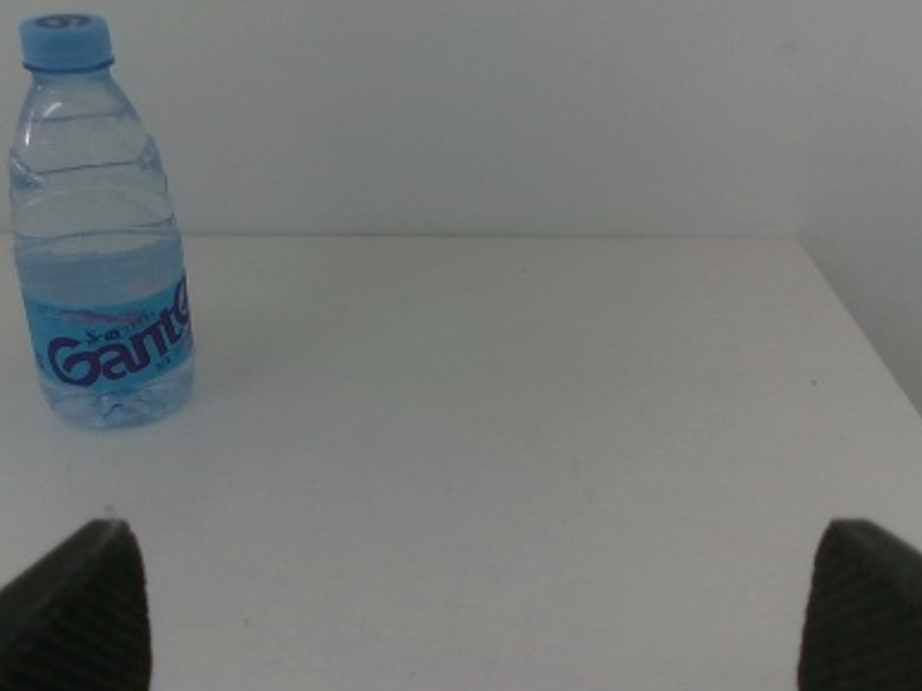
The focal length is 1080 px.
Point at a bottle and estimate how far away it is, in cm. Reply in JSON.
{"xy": [94, 216], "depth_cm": 41.9}
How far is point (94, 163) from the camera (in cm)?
41.4
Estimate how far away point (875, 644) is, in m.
0.102
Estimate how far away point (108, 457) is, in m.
0.442
